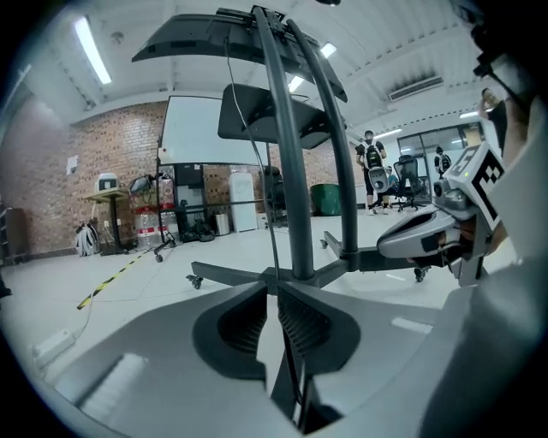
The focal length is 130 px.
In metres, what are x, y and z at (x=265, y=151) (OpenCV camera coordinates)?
(-0.106, -0.826, 1.465)

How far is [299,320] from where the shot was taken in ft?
0.235

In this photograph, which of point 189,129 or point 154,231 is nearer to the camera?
point 189,129

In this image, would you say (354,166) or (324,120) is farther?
(354,166)

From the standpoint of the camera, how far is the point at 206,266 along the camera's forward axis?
15.87 inches

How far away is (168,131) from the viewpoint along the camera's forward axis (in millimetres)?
908

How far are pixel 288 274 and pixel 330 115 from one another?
1.594 ft

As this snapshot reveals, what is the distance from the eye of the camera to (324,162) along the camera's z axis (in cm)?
308.8

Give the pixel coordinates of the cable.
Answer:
(292,368)

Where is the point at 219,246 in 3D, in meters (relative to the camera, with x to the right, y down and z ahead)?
(-0.497, 0.252, 1.123)

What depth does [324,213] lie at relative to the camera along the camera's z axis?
2689mm

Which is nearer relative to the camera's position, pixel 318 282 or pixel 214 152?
pixel 318 282

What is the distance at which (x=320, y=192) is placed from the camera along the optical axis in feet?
8.265

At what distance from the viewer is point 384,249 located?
134mm

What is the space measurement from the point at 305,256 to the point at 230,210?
191.8cm

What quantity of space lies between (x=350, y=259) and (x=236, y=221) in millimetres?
1584

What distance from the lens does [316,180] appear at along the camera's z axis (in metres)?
2.950

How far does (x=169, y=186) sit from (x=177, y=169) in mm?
250
